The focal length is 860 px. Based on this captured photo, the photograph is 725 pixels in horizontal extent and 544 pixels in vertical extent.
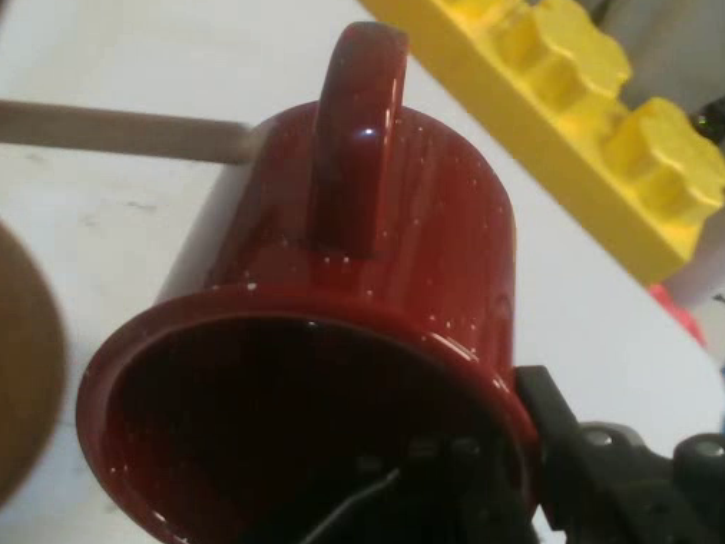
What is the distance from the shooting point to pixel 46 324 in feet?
1.028

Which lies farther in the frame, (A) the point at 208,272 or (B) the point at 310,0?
(B) the point at 310,0

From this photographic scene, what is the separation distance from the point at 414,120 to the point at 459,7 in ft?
2.301

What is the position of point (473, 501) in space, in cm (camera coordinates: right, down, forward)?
(1.5, 3.0, 11.5)

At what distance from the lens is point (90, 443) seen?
0.168m

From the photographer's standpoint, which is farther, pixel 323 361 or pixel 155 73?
pixel 155 73

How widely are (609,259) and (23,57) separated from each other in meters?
0.380

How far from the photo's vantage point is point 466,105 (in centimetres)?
87.8

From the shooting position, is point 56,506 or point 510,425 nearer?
point 510,425

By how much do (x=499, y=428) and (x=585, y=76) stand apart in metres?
0.753

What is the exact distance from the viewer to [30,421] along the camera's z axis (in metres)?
0.292

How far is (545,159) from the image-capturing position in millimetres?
873

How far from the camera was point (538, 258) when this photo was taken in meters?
0.536

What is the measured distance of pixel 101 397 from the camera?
6.30 inches

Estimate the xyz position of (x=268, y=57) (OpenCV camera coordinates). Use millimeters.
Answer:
(-53, -122, 494)

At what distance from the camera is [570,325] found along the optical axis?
51.9 centimetres

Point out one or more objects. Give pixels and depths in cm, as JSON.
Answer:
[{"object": "red mug", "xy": [368, 317], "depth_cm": 13.9}, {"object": "mug tree", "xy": [95, 130], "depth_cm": 19.0}]

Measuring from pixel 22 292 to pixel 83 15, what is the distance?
0.580ft
